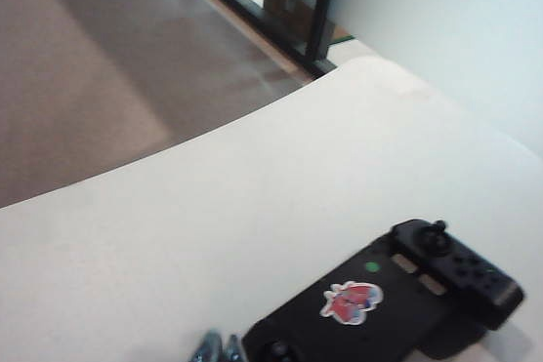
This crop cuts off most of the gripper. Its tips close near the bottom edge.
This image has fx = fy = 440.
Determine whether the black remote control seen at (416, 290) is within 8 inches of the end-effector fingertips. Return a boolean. false
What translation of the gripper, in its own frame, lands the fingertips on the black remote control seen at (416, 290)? right 4.9 inches, then down 6.5 inches, then forward 7.7 inches
